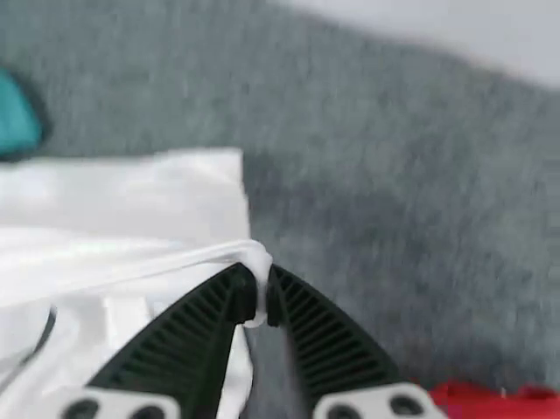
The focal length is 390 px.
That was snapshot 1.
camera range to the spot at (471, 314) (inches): 10
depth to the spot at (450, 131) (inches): 10
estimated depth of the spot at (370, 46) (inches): 10
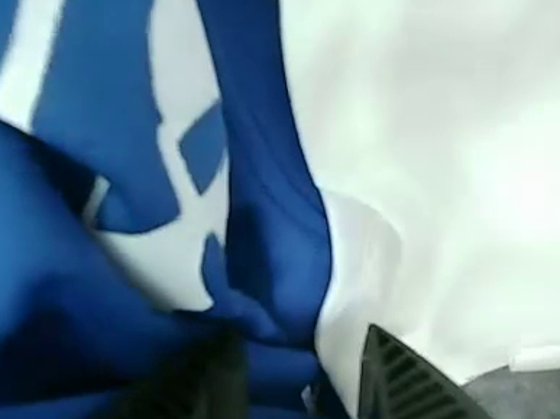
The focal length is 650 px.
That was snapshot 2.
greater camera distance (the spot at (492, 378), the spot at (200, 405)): spot at (492, 378)
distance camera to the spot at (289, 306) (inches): 5
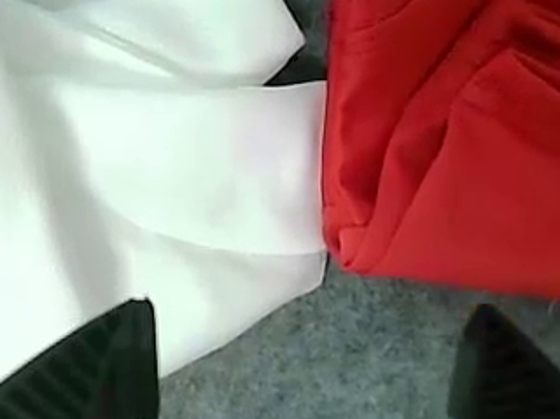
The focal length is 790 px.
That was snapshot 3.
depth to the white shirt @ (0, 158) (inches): 6
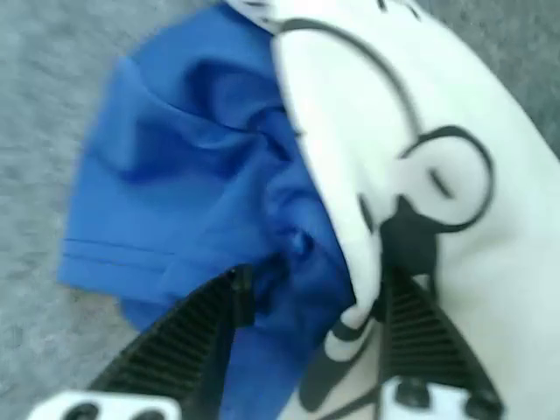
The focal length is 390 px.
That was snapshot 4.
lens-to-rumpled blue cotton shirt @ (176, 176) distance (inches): 6
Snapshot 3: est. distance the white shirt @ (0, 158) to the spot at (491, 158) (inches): 5
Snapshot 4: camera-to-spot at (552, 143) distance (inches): 6
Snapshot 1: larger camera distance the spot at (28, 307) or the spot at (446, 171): spot at (446, 171)
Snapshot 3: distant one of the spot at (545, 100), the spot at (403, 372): spot at (403, 372)
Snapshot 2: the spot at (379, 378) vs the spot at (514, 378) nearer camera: spot at (379, 378)
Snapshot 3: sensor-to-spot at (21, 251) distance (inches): 7
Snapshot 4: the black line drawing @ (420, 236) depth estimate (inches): 5
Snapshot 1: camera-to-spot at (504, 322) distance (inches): 10
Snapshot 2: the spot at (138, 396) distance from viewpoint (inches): 4
